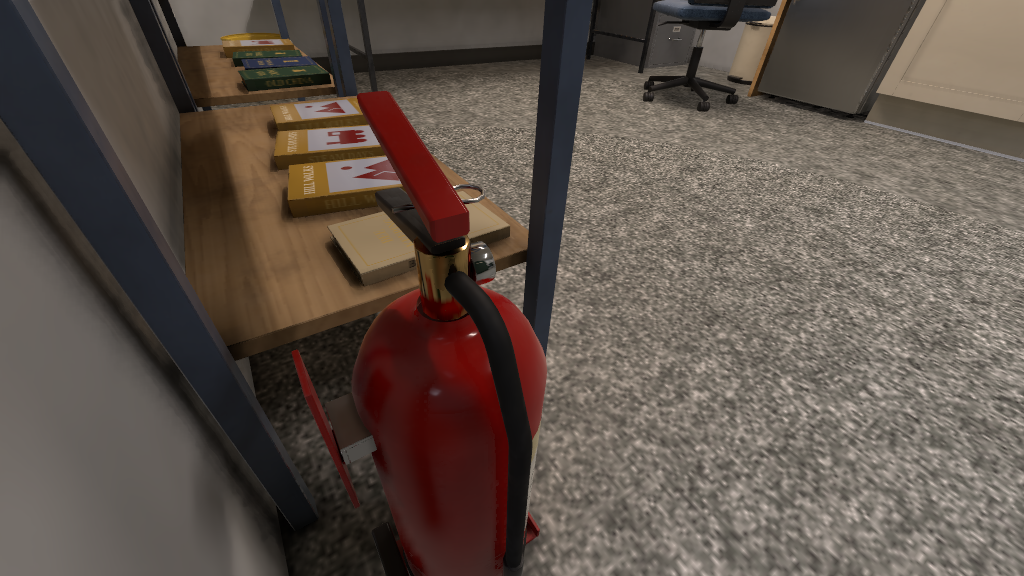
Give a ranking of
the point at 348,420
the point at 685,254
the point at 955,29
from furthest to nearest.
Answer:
the point at 955,29 > the point at 685,254 > the point at 348,420

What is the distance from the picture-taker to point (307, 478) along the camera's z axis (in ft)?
1.89

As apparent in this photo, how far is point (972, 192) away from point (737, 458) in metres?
1.68

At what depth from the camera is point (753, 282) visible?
98.8 cm

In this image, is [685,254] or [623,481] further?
[685,254]

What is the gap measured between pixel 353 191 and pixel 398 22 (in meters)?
2.64

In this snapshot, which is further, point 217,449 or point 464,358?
point 217,449

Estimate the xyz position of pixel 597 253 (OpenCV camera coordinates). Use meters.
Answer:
(0.224, -0.090, 1.063)

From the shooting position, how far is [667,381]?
738mm

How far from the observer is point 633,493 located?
1.894 ft

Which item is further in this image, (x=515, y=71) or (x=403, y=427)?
(x=515, y=71)

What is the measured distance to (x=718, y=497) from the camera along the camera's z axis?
1.895ft

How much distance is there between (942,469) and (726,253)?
599 mm

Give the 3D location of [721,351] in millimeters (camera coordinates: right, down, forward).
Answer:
(414, 125, 802)

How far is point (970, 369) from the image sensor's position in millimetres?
789

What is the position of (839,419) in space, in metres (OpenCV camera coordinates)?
(0.554, 0.223, 0.688)

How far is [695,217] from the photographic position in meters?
1.24

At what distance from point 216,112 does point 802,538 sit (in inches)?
52.16

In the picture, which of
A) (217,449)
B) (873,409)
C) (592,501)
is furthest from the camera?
(873,409)

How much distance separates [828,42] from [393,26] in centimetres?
249.8

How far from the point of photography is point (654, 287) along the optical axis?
95.7 centimetres

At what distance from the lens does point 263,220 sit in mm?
548

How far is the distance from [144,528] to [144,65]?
93.2 centimetres
